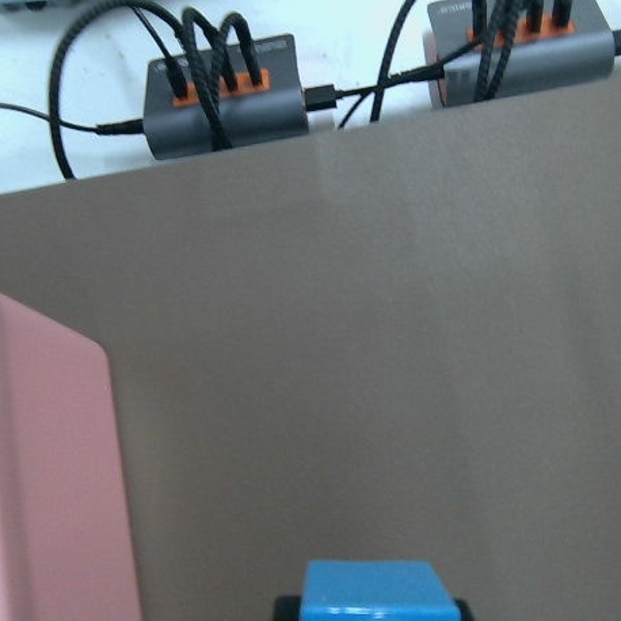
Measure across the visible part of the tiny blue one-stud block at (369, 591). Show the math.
Physical size ≈ 3.0 cm
Opposite edges: (304, 591), (446, 591)
Apparent size = 446 − 304 = 142 px
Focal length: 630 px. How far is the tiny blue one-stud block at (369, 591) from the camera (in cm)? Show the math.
Depth = focal length × physical size / apparent size = 630 × 3.0 / 142 = 13.3 cm
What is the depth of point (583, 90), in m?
0.31
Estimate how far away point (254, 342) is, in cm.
30.2
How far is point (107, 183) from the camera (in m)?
0.33
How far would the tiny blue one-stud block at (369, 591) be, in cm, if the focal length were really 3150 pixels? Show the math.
Depth = focal length × physical size / apparent size = 3150 × 3.0 / 142 = 66.5 cm
